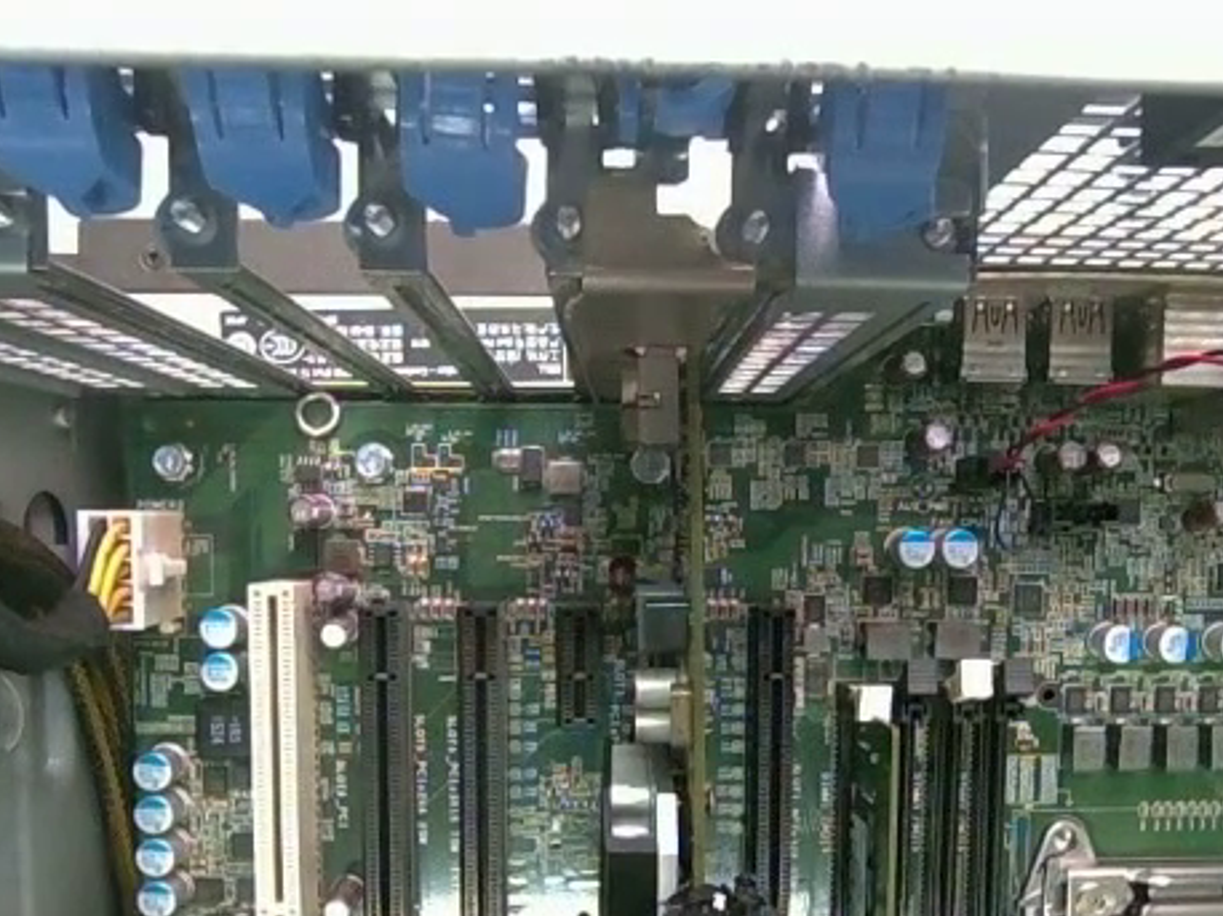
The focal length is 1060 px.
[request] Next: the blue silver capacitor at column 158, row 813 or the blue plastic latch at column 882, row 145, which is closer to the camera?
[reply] The blue plastic latch.
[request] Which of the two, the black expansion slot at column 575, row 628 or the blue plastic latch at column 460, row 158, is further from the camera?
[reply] The black expansion slot.
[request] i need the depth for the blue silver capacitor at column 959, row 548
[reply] 221 mm.
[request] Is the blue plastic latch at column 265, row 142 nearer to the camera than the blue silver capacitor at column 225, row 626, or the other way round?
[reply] The blue plastic latch.
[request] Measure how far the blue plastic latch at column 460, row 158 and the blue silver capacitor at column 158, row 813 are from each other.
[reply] 167 mm.
